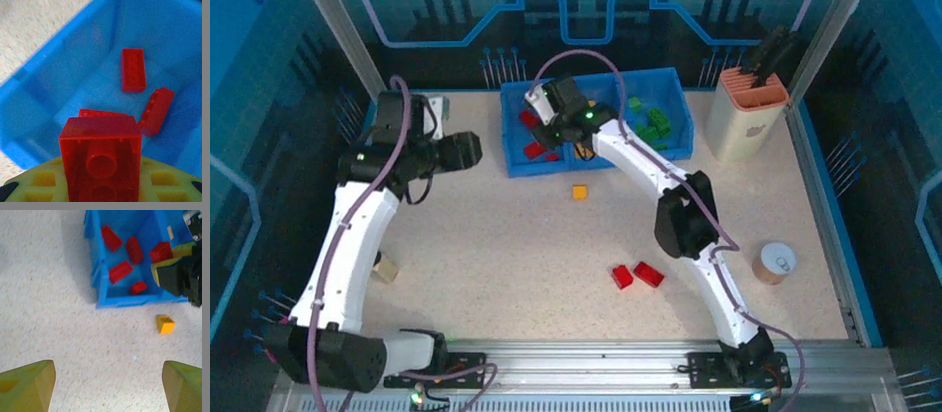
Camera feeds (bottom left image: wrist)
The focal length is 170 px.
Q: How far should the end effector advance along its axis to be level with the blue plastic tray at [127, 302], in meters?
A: 0.257 m
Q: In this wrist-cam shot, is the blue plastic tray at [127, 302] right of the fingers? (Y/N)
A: Y
